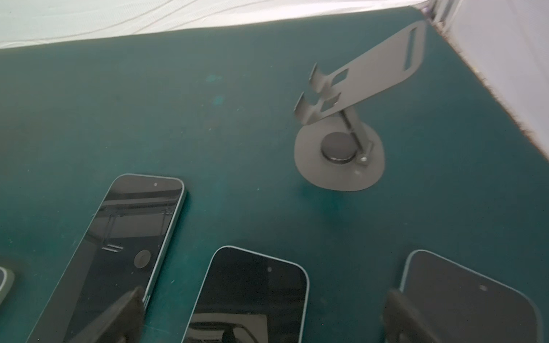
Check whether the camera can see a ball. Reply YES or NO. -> NO
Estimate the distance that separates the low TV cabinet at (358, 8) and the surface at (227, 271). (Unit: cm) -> no low TV cabinet in this image
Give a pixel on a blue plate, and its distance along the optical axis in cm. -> not in frame
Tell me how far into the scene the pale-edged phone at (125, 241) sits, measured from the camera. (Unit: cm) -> about 19.4 cm
